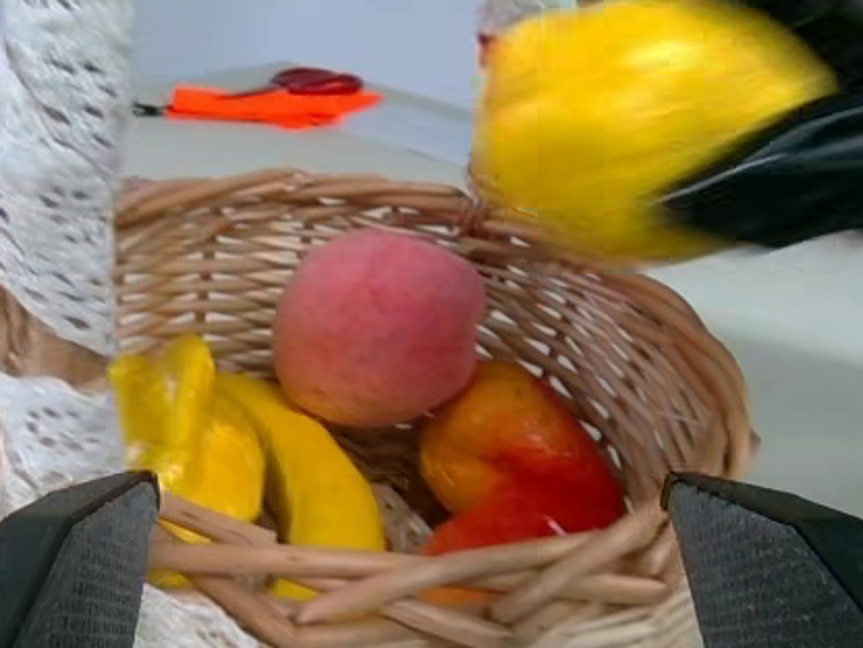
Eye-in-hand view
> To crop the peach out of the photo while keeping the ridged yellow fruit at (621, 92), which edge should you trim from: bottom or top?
bottom
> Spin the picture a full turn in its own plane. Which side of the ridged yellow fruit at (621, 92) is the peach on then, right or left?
left
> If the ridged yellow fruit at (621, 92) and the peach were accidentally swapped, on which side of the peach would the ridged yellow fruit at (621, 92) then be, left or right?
left
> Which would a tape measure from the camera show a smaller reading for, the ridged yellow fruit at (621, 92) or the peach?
the ridged yellow fruit
